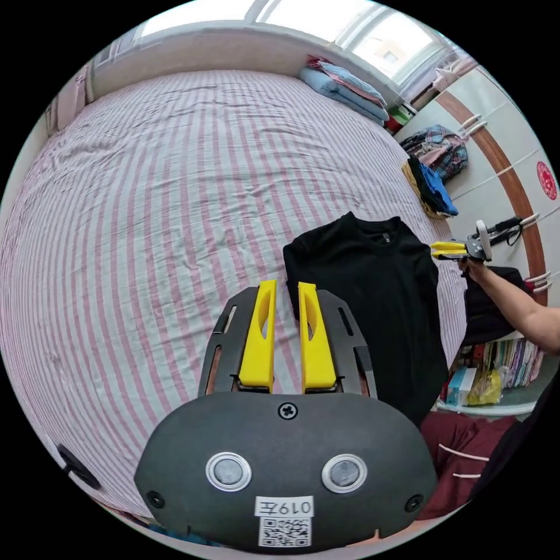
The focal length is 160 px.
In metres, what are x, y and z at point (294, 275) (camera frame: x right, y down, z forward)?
(0.021, -0.017, 0.286)

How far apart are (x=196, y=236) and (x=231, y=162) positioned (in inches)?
8.16

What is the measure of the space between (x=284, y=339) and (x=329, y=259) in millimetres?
184

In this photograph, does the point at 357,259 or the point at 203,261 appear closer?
the point at 203,261

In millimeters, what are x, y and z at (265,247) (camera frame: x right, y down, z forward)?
(-34, -71, 304)

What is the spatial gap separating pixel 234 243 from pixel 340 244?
223mm

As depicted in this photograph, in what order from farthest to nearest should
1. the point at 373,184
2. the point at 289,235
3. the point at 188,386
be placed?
1. the point at 373,184
2. the point at 289,235
3. the point at 188,386

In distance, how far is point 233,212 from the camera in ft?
0.97

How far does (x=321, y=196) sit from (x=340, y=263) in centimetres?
18.2

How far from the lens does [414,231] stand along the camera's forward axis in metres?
0.51

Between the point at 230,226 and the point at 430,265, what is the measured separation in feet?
2.01

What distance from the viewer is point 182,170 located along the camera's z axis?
0.874 feet

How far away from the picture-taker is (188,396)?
20.9 centimetres

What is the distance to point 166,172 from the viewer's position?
25.3cm

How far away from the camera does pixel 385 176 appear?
53.2 cm

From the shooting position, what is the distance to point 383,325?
0.34m

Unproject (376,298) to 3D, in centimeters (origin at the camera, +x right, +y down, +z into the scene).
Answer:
(21.9, 3.1, 34.8)

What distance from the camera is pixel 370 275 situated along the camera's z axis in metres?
0.35

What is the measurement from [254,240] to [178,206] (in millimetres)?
165

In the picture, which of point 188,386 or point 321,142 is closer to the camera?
point 188,386

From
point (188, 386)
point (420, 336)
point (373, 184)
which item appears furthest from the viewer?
point (373, 184)

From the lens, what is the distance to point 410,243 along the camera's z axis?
0.44 m

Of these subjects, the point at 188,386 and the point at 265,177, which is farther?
the point at 265,177
